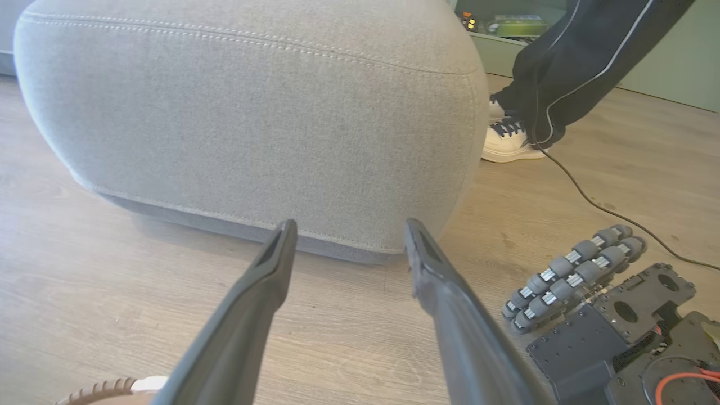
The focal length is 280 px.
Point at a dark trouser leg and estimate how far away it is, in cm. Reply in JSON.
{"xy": [573, 62], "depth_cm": 61.3}
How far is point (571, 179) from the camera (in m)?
0.78
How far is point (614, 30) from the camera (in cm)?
53.3
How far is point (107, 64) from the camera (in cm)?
26.2
